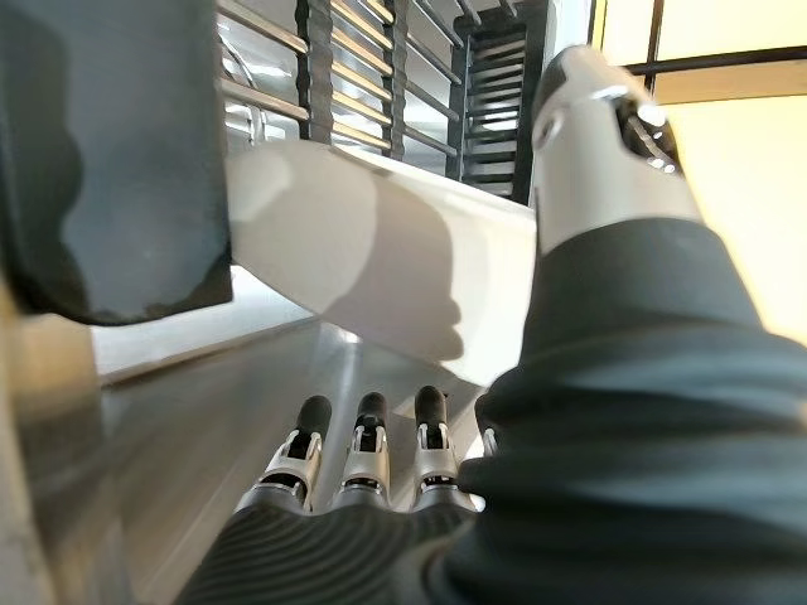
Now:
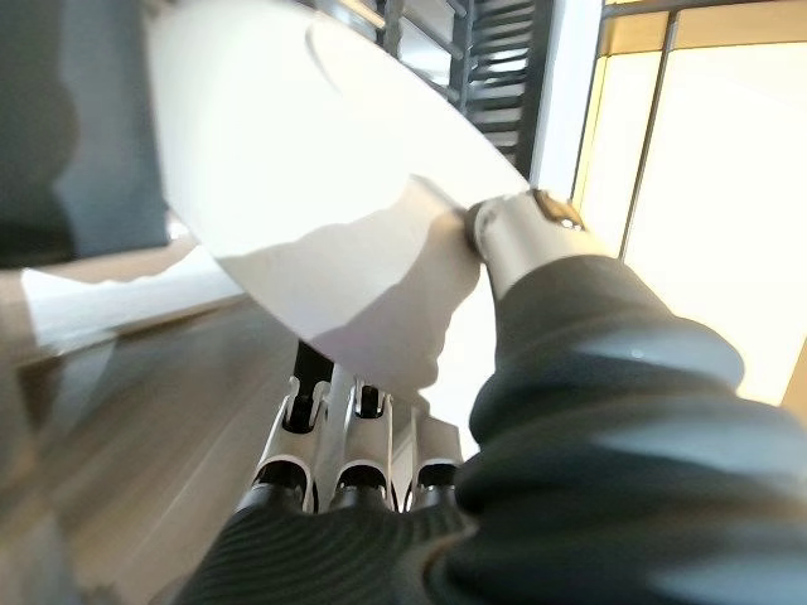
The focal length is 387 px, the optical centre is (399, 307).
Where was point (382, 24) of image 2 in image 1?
[389, 96]
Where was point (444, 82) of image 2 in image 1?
[443, 140]
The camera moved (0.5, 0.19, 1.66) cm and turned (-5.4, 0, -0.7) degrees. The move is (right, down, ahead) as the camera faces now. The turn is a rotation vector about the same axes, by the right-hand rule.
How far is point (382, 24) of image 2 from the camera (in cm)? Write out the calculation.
Same point in image 1: (389, 96)
Lens distortion: small
With the camera's turn undone = (389, 96) rotated by (5.4, 0, 0.7) degrees = (391, 46)
Disparity in y = 46 - 24 = 22 px
Pixels from centre = 46 - 307 = -261 px
Depth = (focal length · move down - pixels from centre · move ahead) / disparity = (387 · 0.19 - (-261) · 1.66) / 22 = (73.53 - (-433.26)) / 22 = 506.79 / 22 = 23.0 cm
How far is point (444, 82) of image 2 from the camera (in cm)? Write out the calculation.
Same point in image 1: (443, 140)
Lens distortion: small
With the camera's turn undone = (443, 140) rotated by (5.4, 0, 0.7) degrees = (447, 95)
Disparity in y = 95 - 82 = 13 px
Pixels from centre = 95 - 307 = -212 px
Depth = (focal length · move down - pixels from centre · move ahead) / disparity = (387 · 0.19 - (-212) · 1.66) / 13 = (73.53 - (-351.92)) / 13 = 425.45 / 13 = 32.7 cm
